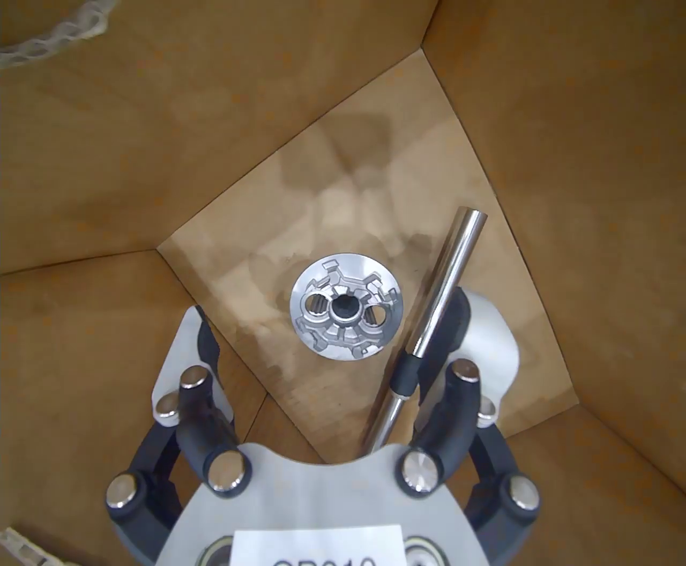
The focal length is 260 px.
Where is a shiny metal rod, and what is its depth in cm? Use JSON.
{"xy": [447, 276], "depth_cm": 17.5}
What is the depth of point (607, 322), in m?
0.13
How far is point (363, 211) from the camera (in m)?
0.18
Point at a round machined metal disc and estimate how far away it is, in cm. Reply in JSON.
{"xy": [345, 312], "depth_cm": 13.8}
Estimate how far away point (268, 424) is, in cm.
20.0
